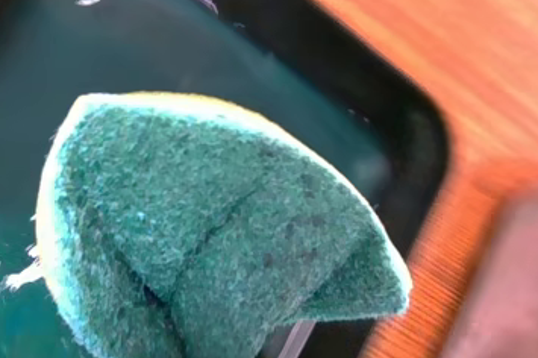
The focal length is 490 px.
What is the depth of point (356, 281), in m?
0.086
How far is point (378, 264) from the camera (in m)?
0.084
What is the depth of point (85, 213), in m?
0.076
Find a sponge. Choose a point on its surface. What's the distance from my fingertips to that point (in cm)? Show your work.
Where the fingertips would meet: pixel (196, 347), depth: about 9.5 cm
Sponge: pixel (215, 240), depth: about 8.2 cm
Forward = object depth - fingertip depth = 8.2 - 9.5 = -1.3 cm
Right of the fingertips: about 0.3 cm
Down from the fingertips: about -2.2 cm
Total distance = sqrt(forward^2 + right^2 + down^2) = sqrt((-1.3)^2 + 0.3^2 + (-2.2)^2) = 2.6 cm
